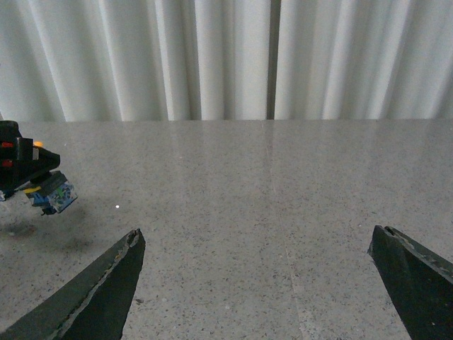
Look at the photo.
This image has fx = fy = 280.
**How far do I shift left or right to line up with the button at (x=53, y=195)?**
19.2 centimeters to the left

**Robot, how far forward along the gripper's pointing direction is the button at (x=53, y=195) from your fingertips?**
16.8 centimeters

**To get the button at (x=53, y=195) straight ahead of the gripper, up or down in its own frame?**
down

